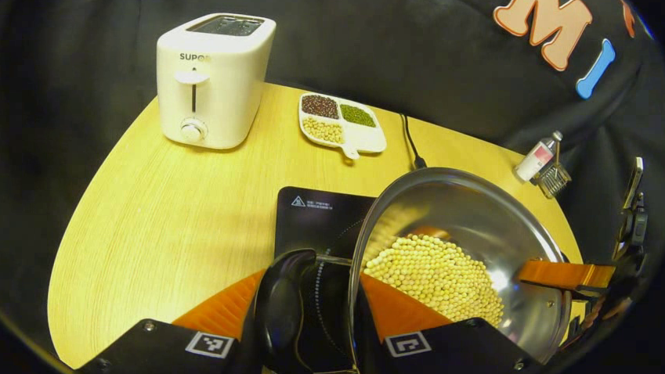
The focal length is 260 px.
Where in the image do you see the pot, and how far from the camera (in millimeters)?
[475,221], 216 millimeters

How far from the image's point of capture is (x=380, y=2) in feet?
1.040

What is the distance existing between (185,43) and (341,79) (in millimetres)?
333

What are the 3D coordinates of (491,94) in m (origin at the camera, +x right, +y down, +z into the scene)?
(0.400, -0.244, 0.486)

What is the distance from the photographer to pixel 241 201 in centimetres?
26.1

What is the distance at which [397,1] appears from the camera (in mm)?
313

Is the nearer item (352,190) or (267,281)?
(267,281)

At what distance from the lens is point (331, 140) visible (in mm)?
369

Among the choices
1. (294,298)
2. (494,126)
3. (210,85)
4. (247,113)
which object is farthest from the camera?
(494,126)

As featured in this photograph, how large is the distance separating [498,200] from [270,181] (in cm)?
25.3

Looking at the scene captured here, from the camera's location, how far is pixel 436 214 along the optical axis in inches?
8.26

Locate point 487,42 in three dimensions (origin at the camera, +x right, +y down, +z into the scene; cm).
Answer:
(34.1, -32.9, 36.7)

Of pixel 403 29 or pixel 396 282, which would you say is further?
pixel 403 29

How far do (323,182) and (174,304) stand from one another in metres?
0.238

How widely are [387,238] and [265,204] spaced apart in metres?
0.140

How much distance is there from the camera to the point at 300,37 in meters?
0.374

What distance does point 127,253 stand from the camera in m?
0.168

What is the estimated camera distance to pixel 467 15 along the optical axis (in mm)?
319
